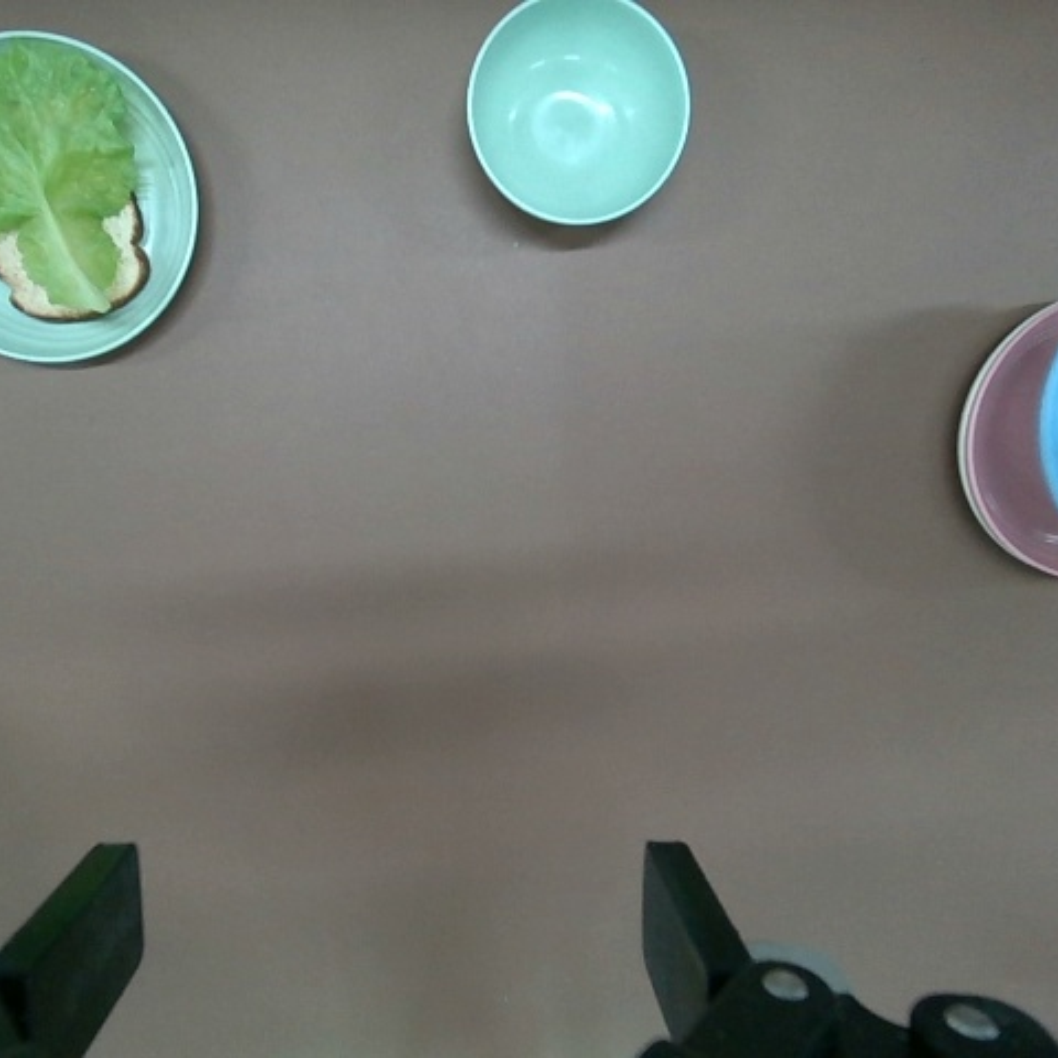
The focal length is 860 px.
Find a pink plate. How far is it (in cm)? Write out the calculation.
Location: (1003, 441)
Endpoints: (1022, 323), (1049, 575)
Size in pixels = sqrt((1049 - 1022)^2 + (575 - 323)^2) = 253 px
True size ≈ 17.7 cm
Depth = focal length * true size / size in pixels = 860 * 17.7 / 253 = 60.2 cm
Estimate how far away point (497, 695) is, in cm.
62.2
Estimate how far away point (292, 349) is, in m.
0.58
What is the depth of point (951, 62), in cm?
56.0
